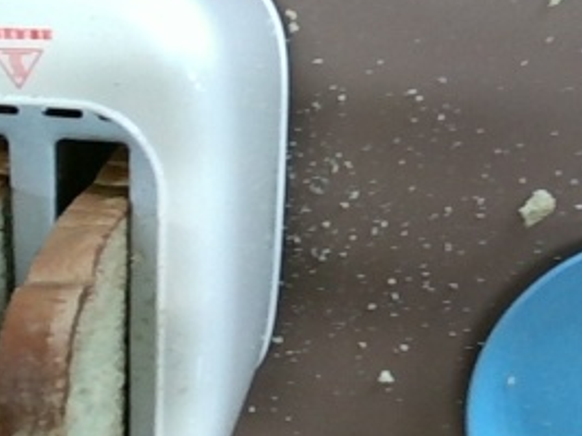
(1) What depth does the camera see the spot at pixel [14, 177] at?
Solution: 29 centimetres
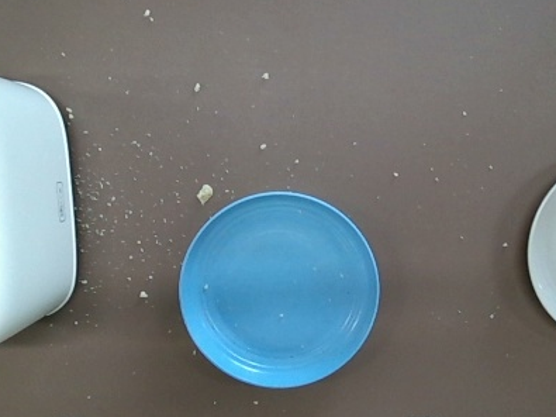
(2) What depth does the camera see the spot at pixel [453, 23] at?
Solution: 54 centimetres
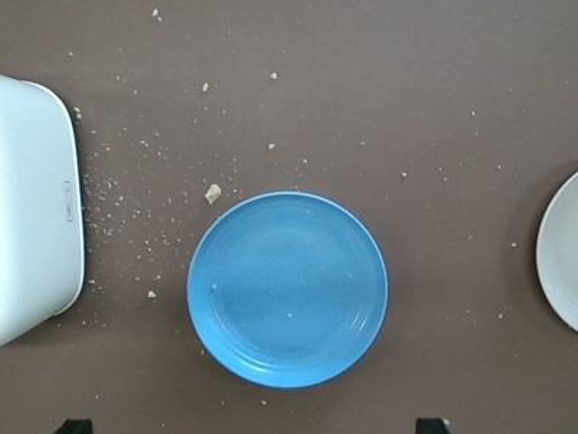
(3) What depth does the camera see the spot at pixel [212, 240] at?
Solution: 54 centimetres
